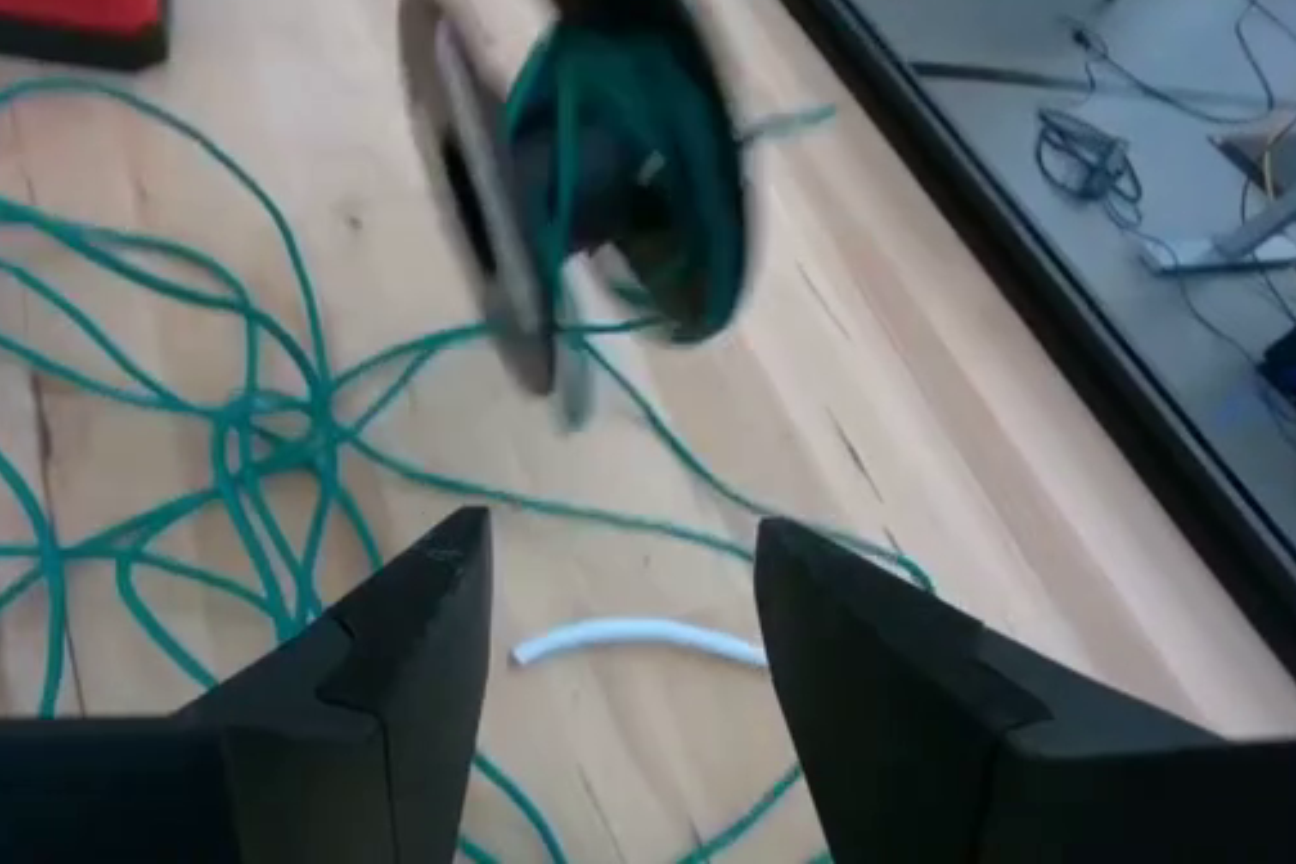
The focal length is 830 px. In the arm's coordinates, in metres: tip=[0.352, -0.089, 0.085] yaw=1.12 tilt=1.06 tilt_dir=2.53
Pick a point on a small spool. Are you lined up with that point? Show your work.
Small spool: pixel (641, 230)
Spot straight below the gripper: (484, 743)
Error right in the image ≈ 0.001 m
Error up in the image ≈ 0.053 m
Image right, in the arm's axes = (cos(yaw), sin(yaw)) = (cos(1.12), sin(1.12)) = (0.436, 0.900)
Image up, in the arm's axes = (-sin(yaw), cos(yaw)) = (-0.900, 0.436)
Move = error right × image right + error up × image up = 0.001 × (0.436, 0.900) + 0.053 × (-0.900, 0.436) = (-0.047, 0.024) m
Target = tip + move = (0.352, -0.089) + (-0.047, 0.024) = (0.305, -0.065) m
Distance to move = √((-0.047)² + 0.024²) = 0.053 m
Lined up (within 0.02 m)? 0.053 ≥ 0.02, so no
